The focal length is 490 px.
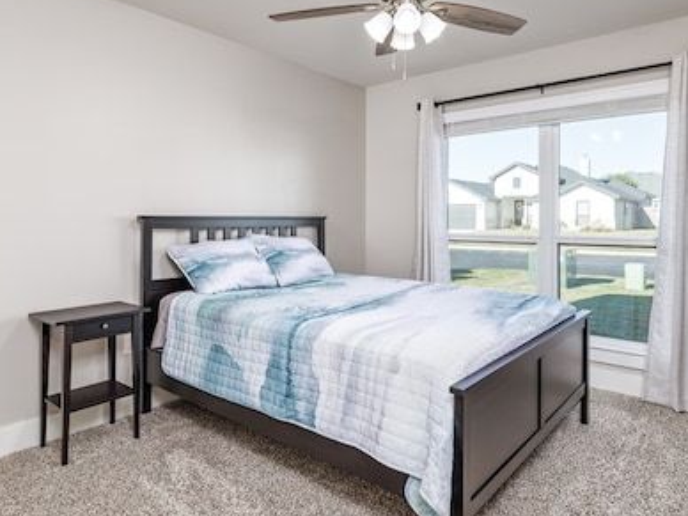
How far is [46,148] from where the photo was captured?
271cm

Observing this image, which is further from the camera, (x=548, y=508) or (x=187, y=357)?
(x=187, y=357)

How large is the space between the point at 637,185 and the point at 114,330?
358 centimetres

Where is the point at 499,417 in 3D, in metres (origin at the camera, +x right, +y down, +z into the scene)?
(0.63, 0.63, 2.00)

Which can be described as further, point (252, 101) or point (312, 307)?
point (252, 101)

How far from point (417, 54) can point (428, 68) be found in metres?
0.40

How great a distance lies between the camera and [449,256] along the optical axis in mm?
4340

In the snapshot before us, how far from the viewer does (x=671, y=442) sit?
2741 mm

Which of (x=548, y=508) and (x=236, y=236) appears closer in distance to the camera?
(x=548, y=508)

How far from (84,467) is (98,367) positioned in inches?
26.0

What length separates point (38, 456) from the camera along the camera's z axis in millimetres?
2648

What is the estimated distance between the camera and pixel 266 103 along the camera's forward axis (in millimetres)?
3899

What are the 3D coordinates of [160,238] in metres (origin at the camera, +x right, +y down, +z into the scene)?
(-1.22, -0.14, 3.26)

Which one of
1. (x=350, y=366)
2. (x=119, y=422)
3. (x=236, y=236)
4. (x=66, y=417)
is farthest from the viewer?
(x=236, y=236)

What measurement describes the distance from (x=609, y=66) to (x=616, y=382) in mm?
2286

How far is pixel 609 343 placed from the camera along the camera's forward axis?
3.69 m

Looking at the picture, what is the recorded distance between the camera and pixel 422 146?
14.1 feet

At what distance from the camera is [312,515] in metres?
2.14

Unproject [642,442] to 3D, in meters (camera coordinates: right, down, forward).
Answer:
(1.65, 1.00, 2.74)

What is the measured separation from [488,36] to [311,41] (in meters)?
1.30

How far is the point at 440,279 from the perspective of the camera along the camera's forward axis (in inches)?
167

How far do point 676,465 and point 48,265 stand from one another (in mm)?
3483

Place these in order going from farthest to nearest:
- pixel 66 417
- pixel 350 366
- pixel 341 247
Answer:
pixel 341 247 > pixel 66 417 > pixel 350 366
